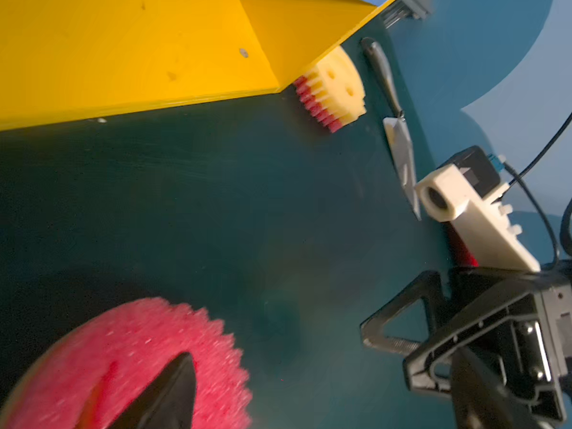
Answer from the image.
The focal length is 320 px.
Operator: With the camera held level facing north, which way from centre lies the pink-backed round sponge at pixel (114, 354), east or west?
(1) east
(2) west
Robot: 2
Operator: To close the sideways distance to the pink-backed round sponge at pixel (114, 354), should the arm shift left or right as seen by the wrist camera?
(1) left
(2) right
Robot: 1
